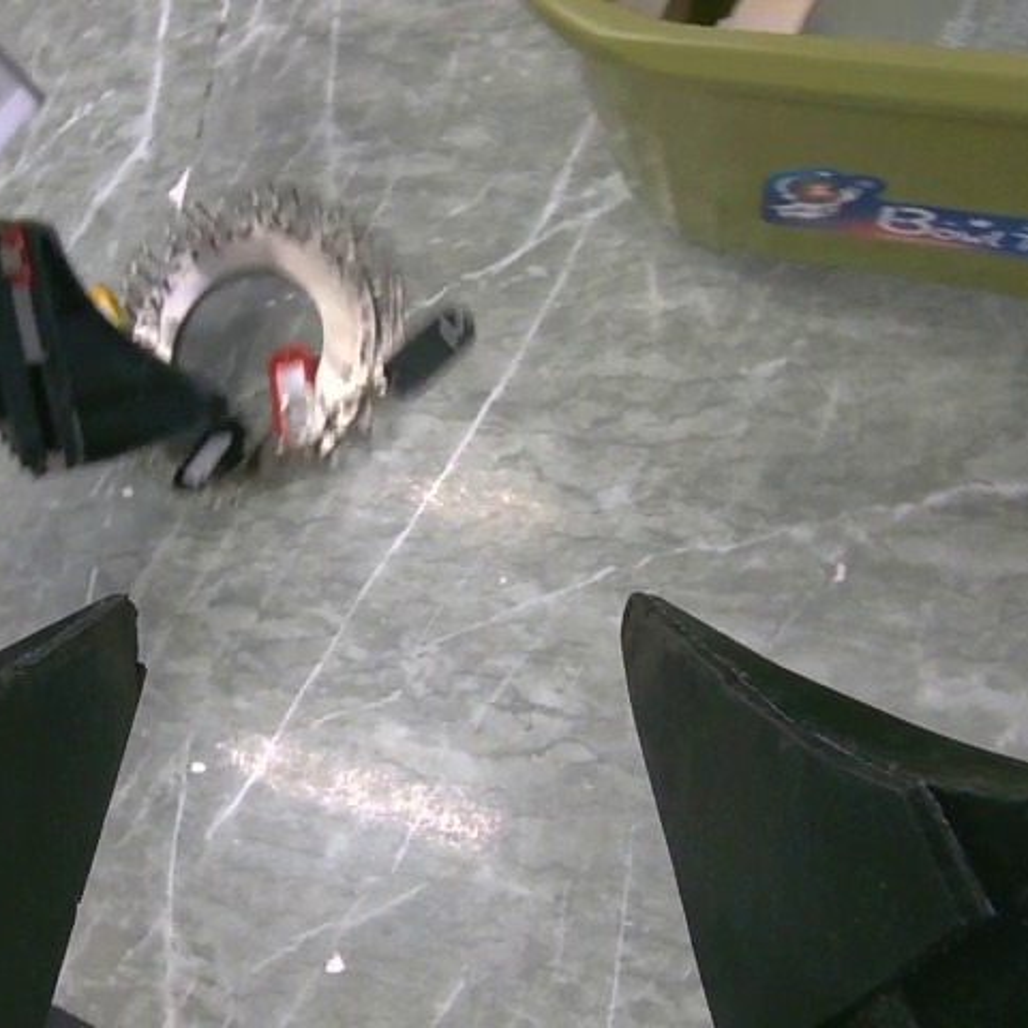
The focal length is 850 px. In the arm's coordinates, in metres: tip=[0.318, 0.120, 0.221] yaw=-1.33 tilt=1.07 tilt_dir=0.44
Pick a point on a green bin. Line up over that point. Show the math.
Green bin: at (898, 159)
Where the gripper would land: (584, 633)
Gap right in the image ≈ 0.106 m
Gap up in the image ≈ 0.117 m
Image right, in the arm's axes = (cos(yaw), sin(yaw)) = (cos(-1.33), sin(-1.33)) = (0.238, -0.971)
Image up, in the arm's axes = (-sin(yaw), cos(yaw)) = (0.971, 0.238)
Move = gap right * image right + gap up * image up = 0.106 * (0.238, -0.971) + 0.117 * (0.971, 0.238) = (0.139, -0.075) m
Target = tip + move = (0.318, 0.120) + (0.139, -0.075) = (0.457, 0.045) m
Distance to move = sqrt(0.139^2 + (-0.075)^2) = 0.158 m
Already lined up (within 0.02 m)? 0.158 >= 0.02, so no
